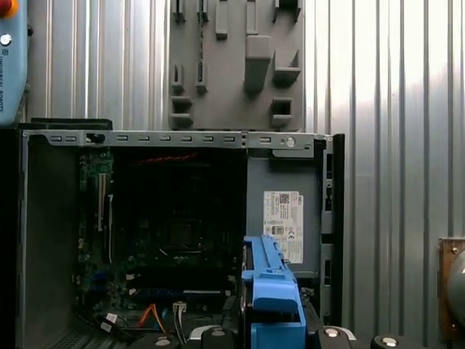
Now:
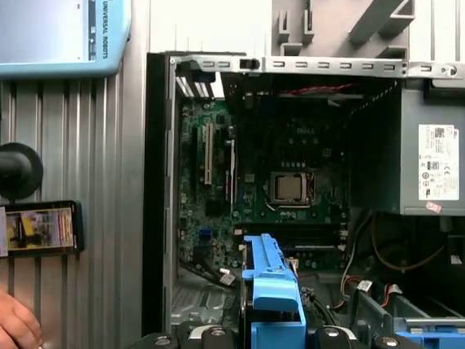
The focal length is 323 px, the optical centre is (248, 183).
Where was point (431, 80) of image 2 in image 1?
[271, 150]
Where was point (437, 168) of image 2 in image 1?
[282, 233]
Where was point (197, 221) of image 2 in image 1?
[95, 265]
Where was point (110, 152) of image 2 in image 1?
hidden
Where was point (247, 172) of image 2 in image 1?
[141, 218]
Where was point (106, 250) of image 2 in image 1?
hidden
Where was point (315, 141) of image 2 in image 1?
[205, 190]
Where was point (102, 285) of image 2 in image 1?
hidden
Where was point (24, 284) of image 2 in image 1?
out of view
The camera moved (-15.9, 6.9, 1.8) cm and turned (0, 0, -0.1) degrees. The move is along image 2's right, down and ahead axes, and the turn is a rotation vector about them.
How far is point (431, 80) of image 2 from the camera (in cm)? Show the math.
In image 1: (271, 150)
Lens distortion: small
Corrected for the turn = (271, 150) rotated by (0, 0, 0.1) degrees = (271, 150)
Disparity in x = 271 − 431 = -160 px
Pixels from centre = 271 − 248 = 23 px
Depth = (focal length × move right − pixels from centre × move ahead) ÷ disparity = (323 × (-15.9) − 23 × 1.8) ÷ (-160) = (-5135.7 − 41.4) ÷ (-160) = -5177.1 ÷ (-160) = 32.4 cm
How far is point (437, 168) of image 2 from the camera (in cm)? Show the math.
In image 1: (282, 233)
Lens distortion: small
Corrected for the turn = (282, 233) rotated by (0, 0, 0.1) degrees = (282, 233)
Disparity in x = 282 − 437 = -155 px
Pixels from centre = 282 − 248 = 34 px
Depth = (focal length × move right − pixels from centre × move ahead) ÷ disparity = (323 × (-15.9) − 34 × 1.8) ÷ (-155) = (-5135.7 − 61.2) ÷ (-155) = -5196.9 ÷ (-155) = 33.5 cm
